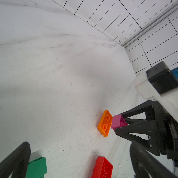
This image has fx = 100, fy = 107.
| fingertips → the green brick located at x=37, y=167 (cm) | 8.7 |
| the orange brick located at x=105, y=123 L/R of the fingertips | right |
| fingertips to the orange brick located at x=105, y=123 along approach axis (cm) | 13.9 |
